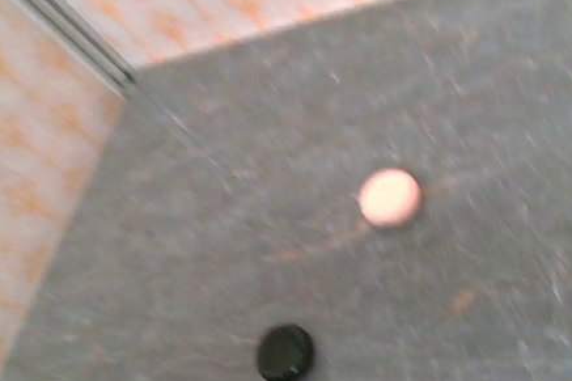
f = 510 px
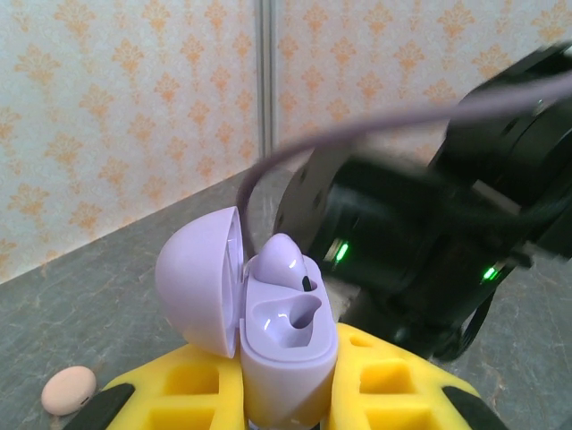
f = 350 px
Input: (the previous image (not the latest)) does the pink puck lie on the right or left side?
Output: right
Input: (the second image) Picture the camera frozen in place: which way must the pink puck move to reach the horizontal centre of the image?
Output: right
